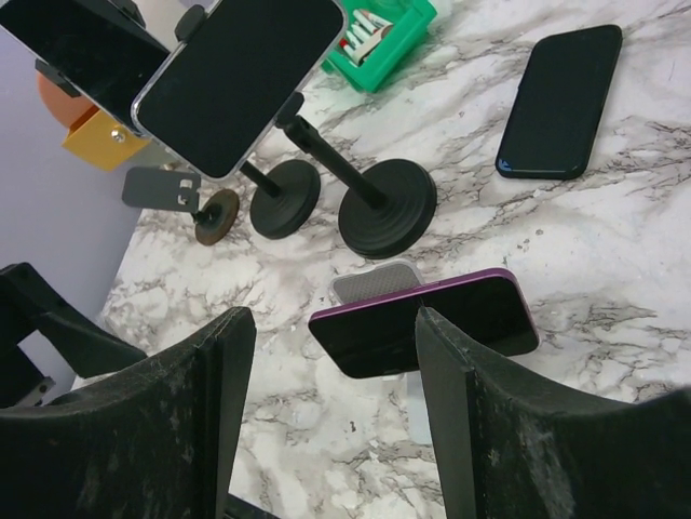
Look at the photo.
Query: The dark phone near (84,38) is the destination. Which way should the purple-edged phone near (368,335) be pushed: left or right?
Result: Left
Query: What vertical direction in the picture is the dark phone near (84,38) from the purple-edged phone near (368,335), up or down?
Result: Up
